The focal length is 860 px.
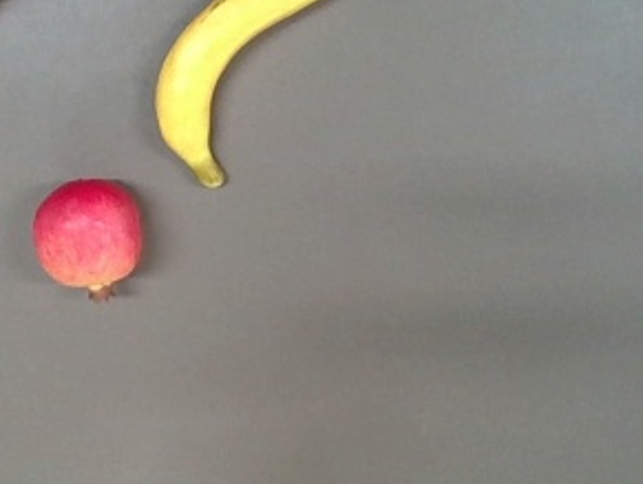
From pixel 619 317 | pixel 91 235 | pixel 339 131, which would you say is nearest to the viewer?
pixel 91 235

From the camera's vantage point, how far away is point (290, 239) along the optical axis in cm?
64.7

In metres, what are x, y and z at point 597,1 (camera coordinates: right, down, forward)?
(0.188, -0.167, 0.632)

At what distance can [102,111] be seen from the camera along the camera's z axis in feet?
2.023

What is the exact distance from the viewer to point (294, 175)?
0.638m

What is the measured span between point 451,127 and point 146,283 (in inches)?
9.94

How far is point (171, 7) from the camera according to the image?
1.992 ft

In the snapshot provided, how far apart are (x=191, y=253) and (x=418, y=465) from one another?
0.246m

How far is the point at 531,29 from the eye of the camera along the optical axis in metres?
0.632

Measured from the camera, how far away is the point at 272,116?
2.063 ft

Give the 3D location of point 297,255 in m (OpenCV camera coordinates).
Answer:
(-0.020, 0.010, 0.650)

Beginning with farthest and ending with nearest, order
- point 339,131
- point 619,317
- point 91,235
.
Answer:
1. point 619,317
2. point 339,131
3. point 91,235

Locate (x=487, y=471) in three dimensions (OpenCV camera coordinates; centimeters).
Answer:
(12.7, 18.1, 69.6)

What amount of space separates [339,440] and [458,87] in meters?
0.283

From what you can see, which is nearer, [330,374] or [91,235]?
[91,235]

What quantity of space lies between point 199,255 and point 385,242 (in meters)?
0.139

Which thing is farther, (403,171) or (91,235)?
(403,171)

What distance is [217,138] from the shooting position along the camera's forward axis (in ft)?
2.060

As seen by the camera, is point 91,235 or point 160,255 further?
point 160,255

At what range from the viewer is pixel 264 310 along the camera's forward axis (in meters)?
0.656

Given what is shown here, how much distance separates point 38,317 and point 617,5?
1.563ft

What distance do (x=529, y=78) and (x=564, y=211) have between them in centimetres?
10.0

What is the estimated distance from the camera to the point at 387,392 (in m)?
0.676
